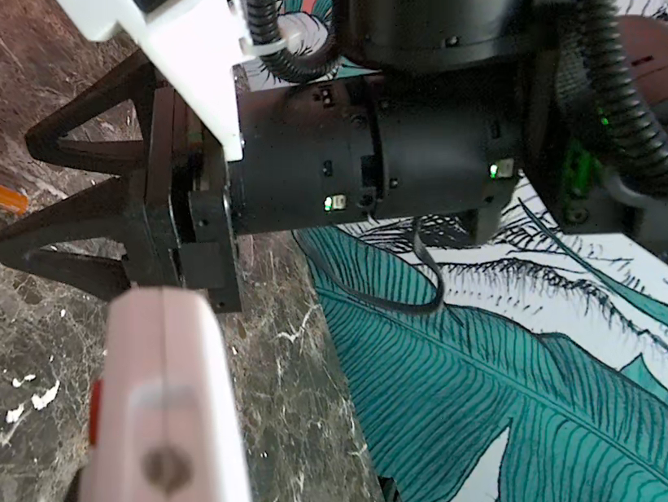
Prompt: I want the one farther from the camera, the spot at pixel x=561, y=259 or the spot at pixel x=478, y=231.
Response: spot at pixel x=561, y=259

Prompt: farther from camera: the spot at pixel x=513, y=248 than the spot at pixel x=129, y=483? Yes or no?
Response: Yes.

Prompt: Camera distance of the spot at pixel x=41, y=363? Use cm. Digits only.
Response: 24.9

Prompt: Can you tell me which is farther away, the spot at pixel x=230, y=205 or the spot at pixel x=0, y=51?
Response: spot at pixel x=0, y=51

